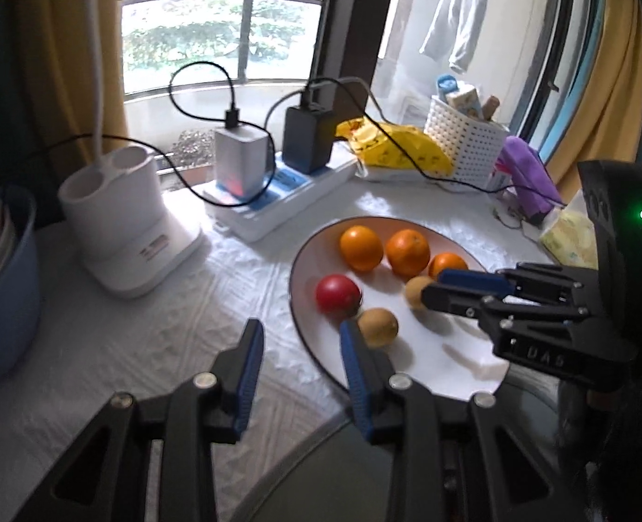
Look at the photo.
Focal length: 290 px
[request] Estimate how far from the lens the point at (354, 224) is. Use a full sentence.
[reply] The point at (354, 224) lies at roughly 24 centimeters from the camera.
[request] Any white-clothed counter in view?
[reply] Yes
